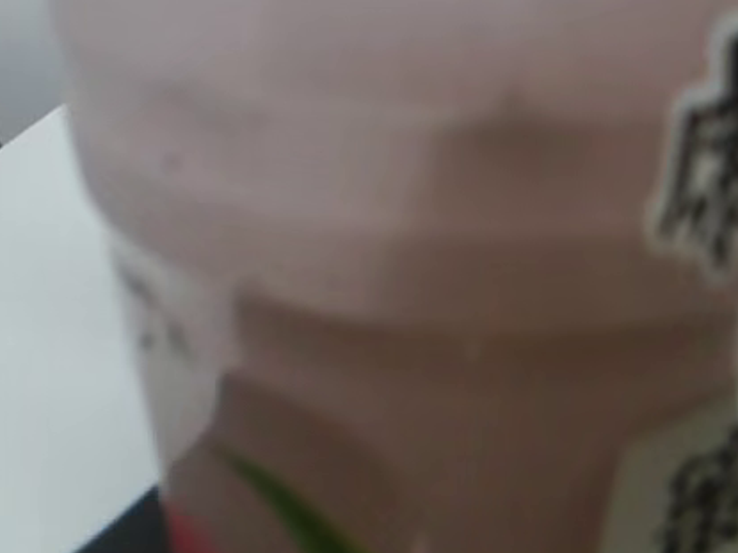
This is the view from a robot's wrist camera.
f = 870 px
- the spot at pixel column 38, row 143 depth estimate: 41.5 centimetres
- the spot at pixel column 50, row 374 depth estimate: 29.3 centimetres
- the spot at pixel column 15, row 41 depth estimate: 52.2 centimetres
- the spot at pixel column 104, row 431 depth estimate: 26.8 centimetres
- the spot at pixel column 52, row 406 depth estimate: 28.1 centimetres
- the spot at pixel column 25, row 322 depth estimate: 31.5 centimetres
